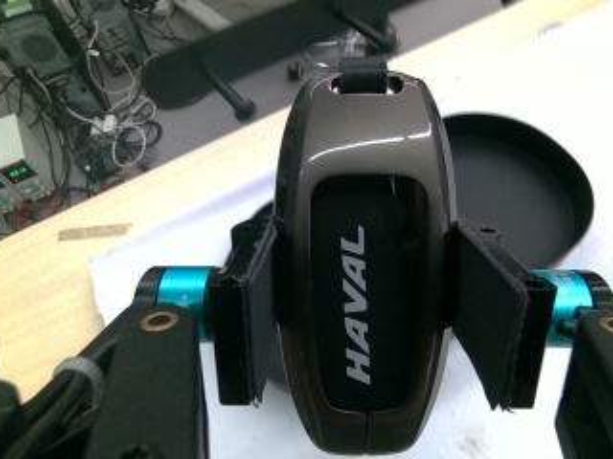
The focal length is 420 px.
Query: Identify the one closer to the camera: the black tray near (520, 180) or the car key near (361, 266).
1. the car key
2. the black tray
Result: 1. the car key
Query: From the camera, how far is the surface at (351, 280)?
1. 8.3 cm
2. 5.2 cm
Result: 1. 8.3 cm
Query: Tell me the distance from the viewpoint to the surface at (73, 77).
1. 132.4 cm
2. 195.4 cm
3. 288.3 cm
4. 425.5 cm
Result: 1. 132.4 cm
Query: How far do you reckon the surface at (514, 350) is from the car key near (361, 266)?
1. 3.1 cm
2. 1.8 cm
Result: 1. 3.1 cm
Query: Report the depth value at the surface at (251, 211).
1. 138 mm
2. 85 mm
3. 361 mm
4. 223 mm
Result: 3. 361 mm
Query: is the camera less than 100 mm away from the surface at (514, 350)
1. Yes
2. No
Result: 1. Yes
